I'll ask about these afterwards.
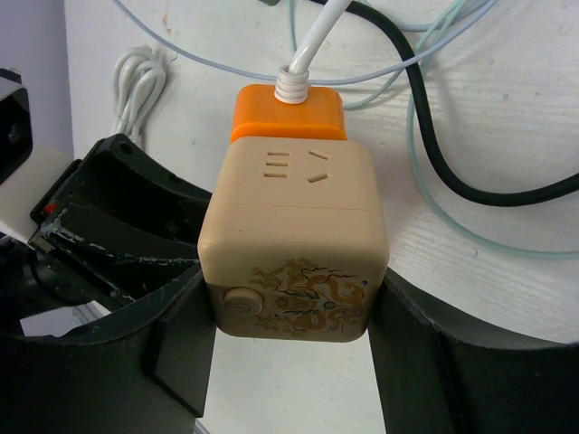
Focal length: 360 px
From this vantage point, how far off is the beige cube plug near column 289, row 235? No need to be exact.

10 cm

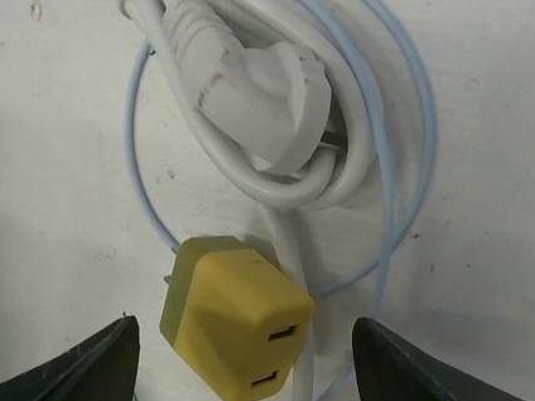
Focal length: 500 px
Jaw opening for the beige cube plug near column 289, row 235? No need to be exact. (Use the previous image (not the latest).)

5 cm

